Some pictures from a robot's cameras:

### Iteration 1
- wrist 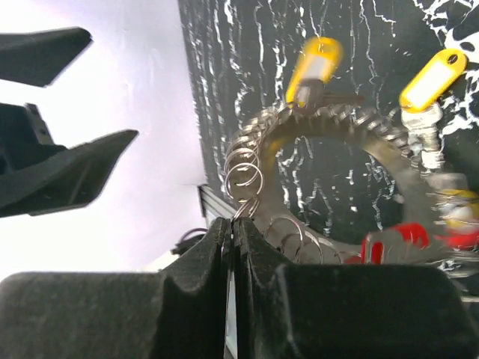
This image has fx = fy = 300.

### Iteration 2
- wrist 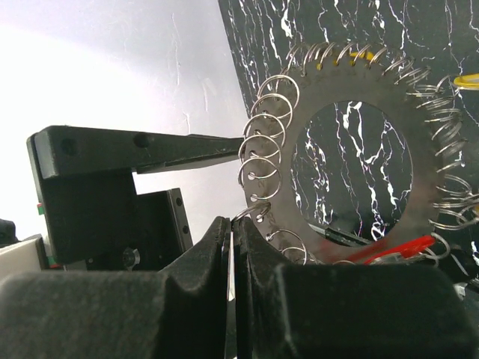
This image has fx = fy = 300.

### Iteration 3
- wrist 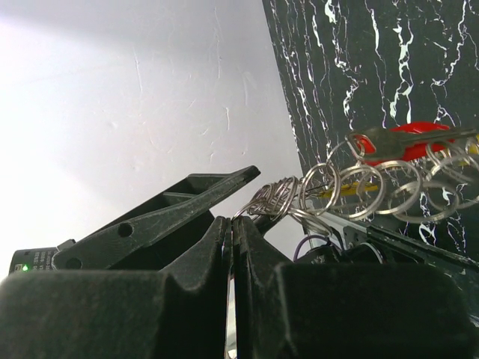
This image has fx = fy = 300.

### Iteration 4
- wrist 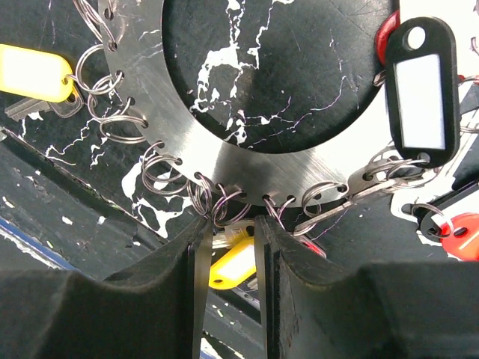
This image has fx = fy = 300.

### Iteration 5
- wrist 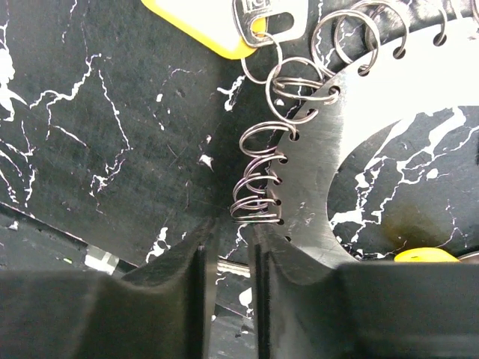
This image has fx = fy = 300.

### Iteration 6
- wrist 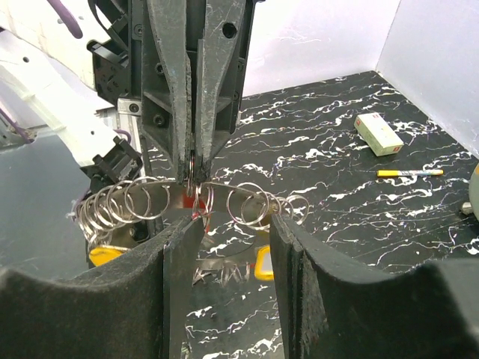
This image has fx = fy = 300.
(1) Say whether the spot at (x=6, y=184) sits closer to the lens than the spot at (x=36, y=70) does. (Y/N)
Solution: N.
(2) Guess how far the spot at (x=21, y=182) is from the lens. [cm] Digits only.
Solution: 62.4
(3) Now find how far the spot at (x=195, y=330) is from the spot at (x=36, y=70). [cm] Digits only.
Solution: 42.5
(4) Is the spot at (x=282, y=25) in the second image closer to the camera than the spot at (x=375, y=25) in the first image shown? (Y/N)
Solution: N.
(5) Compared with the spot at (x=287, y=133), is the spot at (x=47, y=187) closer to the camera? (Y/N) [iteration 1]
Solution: N.
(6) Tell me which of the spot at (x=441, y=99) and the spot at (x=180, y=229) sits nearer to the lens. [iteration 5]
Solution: spot at (x=441, y=99)
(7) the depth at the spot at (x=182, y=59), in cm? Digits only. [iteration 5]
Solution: 11.4
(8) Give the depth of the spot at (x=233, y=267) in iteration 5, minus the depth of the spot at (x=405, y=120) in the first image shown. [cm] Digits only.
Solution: -5.7
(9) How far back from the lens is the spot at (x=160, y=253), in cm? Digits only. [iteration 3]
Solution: 19.1
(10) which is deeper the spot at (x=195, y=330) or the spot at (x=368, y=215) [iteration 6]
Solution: spot at (x=368, y=215)
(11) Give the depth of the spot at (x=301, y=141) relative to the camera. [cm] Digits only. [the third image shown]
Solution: 69.8
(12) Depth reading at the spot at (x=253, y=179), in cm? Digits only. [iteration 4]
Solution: 14.1
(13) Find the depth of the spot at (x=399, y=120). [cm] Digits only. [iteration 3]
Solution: 37.7
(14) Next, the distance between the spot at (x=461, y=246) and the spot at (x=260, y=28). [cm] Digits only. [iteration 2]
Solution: 47.1
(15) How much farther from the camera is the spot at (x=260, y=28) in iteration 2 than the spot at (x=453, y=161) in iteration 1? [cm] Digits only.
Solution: 33.7
